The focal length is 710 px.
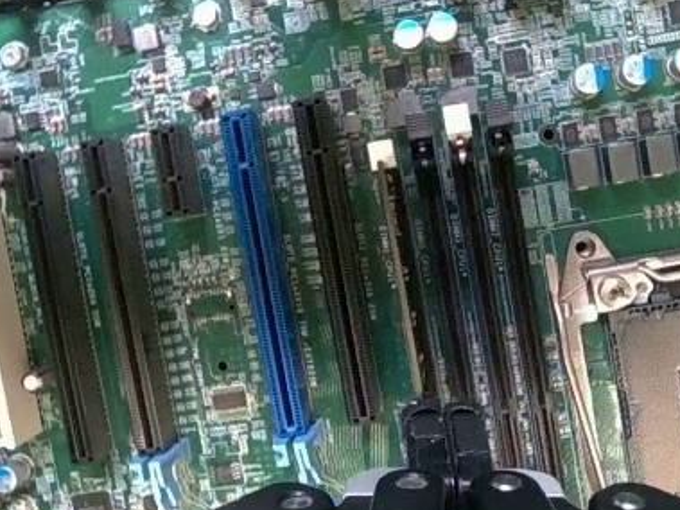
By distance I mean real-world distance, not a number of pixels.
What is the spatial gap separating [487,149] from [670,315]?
67mm

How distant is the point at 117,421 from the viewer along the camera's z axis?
21.3cm

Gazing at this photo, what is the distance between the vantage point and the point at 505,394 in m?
0.195

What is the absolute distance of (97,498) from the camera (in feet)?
0.711

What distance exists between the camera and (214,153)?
0.204 meters

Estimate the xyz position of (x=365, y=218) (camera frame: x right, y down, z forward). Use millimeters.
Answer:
(7, -10, 199)

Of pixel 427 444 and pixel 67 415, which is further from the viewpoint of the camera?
pixel 67 415

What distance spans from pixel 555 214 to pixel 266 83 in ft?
0.291

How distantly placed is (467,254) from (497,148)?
1.21 inches

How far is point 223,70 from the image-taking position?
0.660 feet

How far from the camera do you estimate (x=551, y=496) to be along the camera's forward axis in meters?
0.111

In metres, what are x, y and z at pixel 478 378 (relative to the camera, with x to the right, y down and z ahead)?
(0.039, 0.034, 0.196)

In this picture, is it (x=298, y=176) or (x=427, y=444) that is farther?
(x=298, y=176)

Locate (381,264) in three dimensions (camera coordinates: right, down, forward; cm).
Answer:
(1.2, 0.3, 19.9)

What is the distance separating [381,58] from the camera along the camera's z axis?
19.4cm

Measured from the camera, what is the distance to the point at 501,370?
19.4 cm

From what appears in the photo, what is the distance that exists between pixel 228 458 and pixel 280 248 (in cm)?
6.4

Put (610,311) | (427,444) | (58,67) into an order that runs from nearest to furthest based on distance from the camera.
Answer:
(427,444) → (610,311) → (58,67)

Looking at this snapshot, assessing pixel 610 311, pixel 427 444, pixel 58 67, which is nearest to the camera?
pixel 427 444

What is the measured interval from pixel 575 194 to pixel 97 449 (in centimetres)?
15.3

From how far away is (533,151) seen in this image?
19.1cm

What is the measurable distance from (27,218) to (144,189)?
1.27 inches
